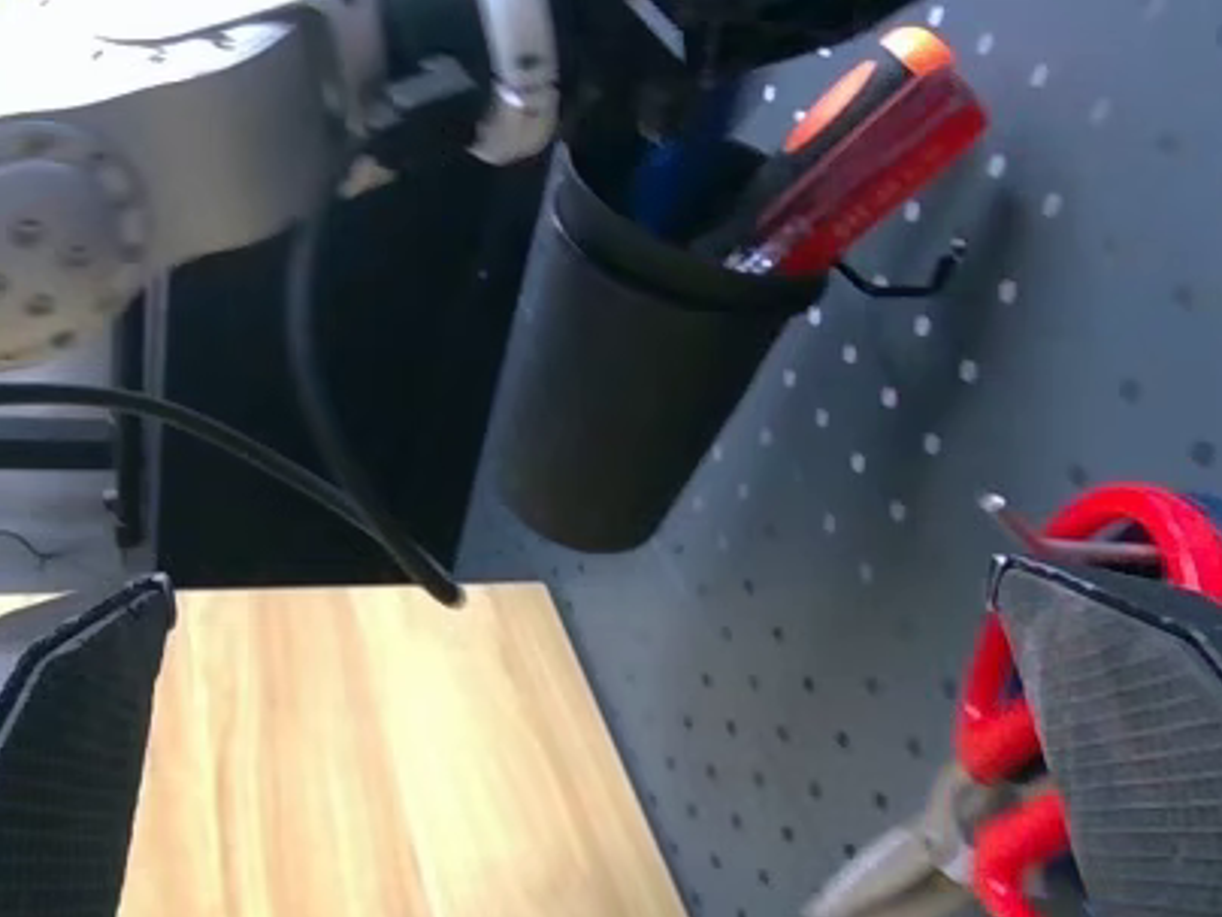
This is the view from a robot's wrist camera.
[INFO] est. length of the screwdriver at (896, 119): 2.7 inches
[INFO] breadth of the screwdriver at (896, 119): 1.3 inches
[INFO] the screwdriver at (896, 119) observed depth: 11.3 inches
